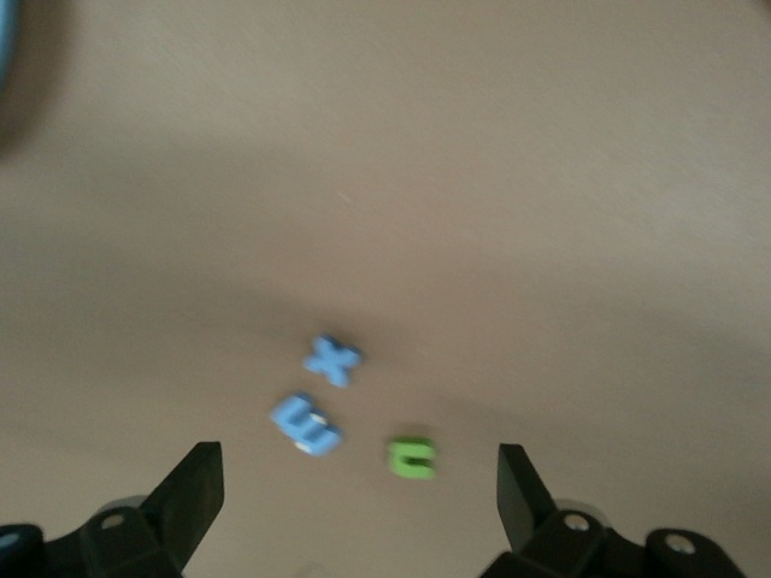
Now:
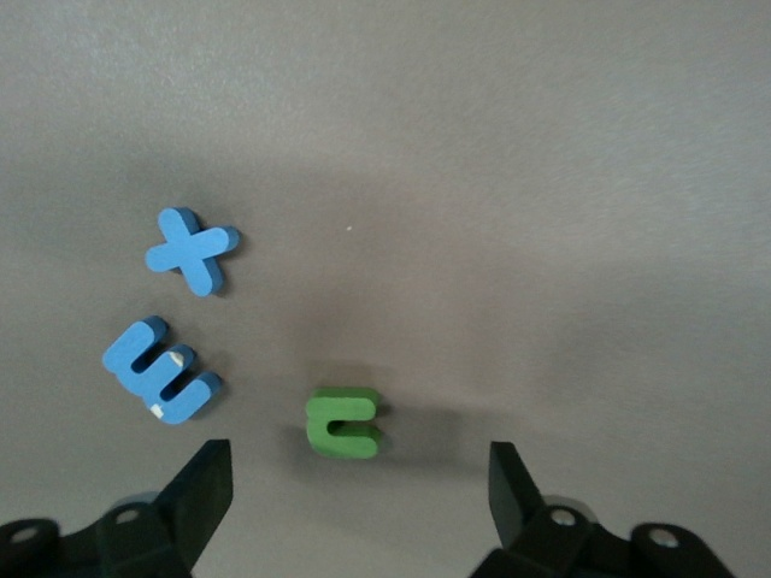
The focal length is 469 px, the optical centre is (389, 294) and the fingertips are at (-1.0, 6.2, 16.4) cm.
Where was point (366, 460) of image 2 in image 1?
[423, 479]
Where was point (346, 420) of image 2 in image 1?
[415, 457]
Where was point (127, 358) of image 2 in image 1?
[284, 415]
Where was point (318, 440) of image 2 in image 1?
[398, 468]
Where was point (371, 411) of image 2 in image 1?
[430, 452]
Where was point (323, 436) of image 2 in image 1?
[401, 466]
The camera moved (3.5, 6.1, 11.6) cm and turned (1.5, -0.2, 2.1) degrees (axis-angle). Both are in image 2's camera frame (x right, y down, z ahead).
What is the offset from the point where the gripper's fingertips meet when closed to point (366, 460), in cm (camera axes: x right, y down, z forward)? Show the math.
Match in image 1: (423, 479)
Lens distortion: small
With the camera's turn undone = (423, 479) rotated by (-1.5, 0.2, -2.1) degrees = (432, 492)
Shift in x = 432 - 366 = 66 px
Pixels from centre = 432 - 389 = 43 px
Depth = (focal length * move right - pixels from centre * move ahead) / shift = (469 * 3.5 - 43 * 11.6) / 66 = (1641.5 - 498.8) / 66 = 1142.7 / 66 = 17.3 cm
Right of the camera = (x - centre x) * depth / focal length = (366 - 389) * 17.3 / 469 = -0.8 cm
Down from the camera = (y - centre y) * depth / focal length = (460 - 294) * 17.3 / 469 = 6.1 cm
From the fingertips = (right, down, depth) - fingertips = (-0.8, 6.1, 17.3) - (-1.0, 6.2, 16.4) = (0.2, -0.1, 0.9) cm
Between the fingers? maybe
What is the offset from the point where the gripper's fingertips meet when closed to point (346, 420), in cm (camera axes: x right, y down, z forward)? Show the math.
Match in image 1: (415, 457)
Lens distortion: small
With the camera's turn undone = (415, 457) rotated by (-1.5, 0.2, -2.1) degrees = (423, 470)
Shift in x = 423 - 346 = 77 px
Pixels from centre = 423 - 389 = 34 px
Depth = (focal length * move right - pixels from centre * move ahead) / shift = (469 * 3.5 - 34 * 11.6) / 77 = (1641.5 - 394.4) / 77 = 1247.1 / 77 = 16.2 cm
Right of the camera = (x - centre x) * depth / focal length = (346 - 389) * 16.2 / 469 = -1.5 cm
Down from the camera = (y - centre y) * depth / focal length = (420 - 294) * 16.2 / 469 = 4.4 cm
From the fingertips = (right, down, depth) - fingertips = (-1.5, 4.4, 16.2) - (-1.0, 6.2, 16.4) = (-0.5, -1.8, -0.2) cm
Between the fingers? no
